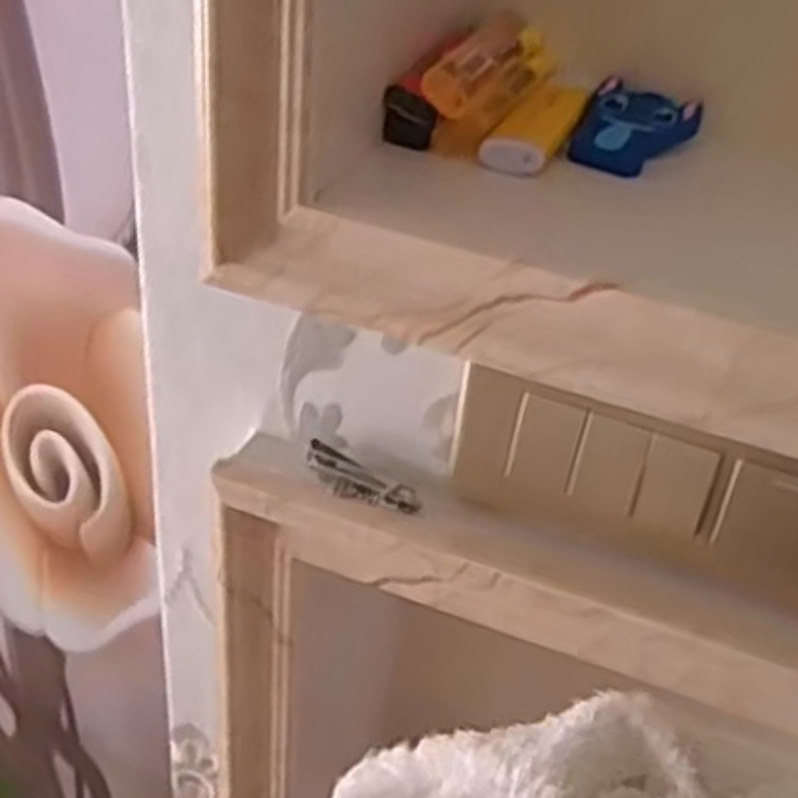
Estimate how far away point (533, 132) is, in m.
0.43
